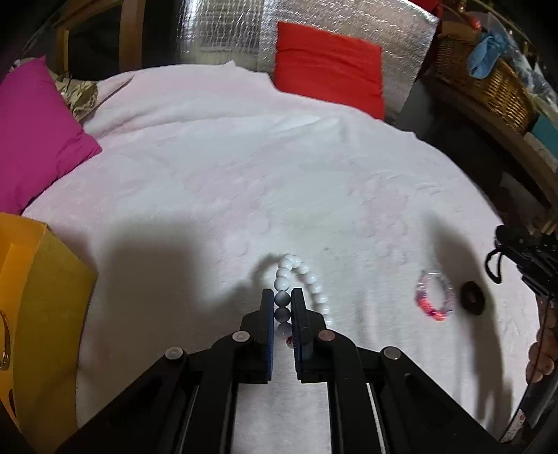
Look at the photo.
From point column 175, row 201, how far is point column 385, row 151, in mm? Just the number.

359

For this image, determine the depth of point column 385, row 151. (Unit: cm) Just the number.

34.1

